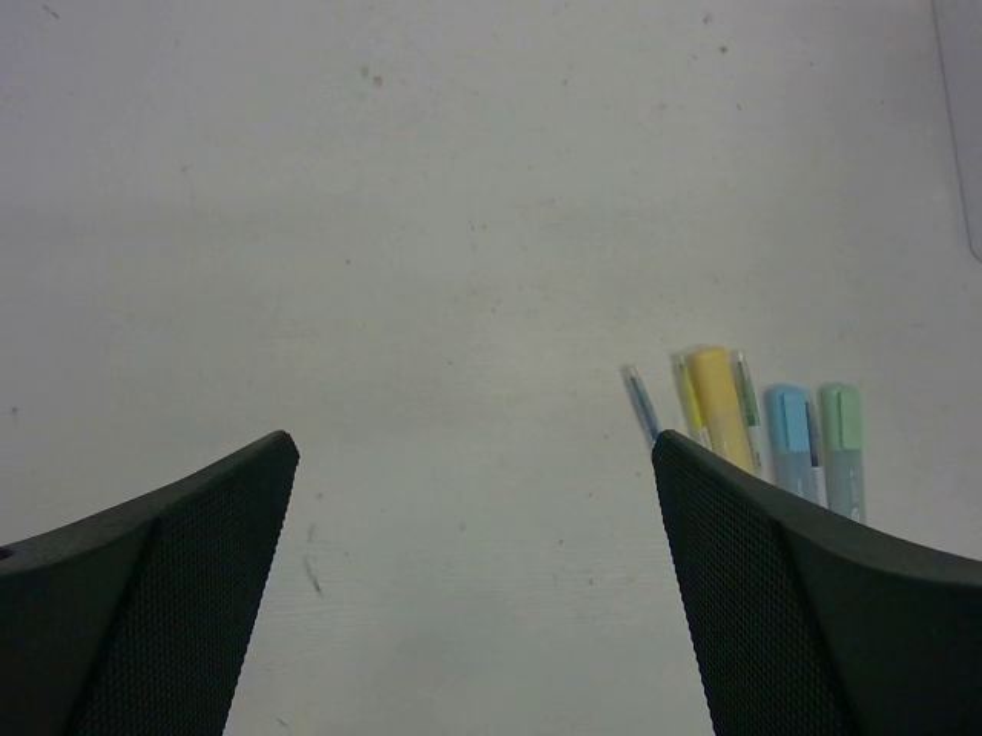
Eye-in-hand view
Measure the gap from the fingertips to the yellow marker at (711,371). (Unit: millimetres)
About 292 millimetres

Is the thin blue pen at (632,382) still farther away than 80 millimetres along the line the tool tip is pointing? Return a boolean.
True

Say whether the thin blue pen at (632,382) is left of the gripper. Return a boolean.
False

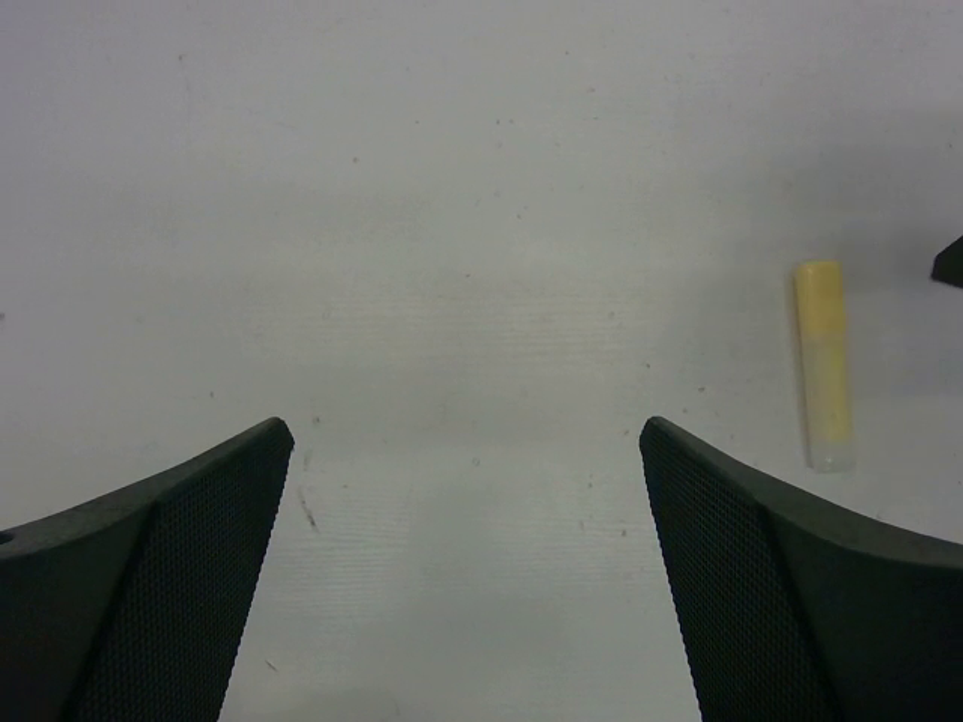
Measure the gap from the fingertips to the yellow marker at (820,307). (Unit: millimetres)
About 265 millimetres

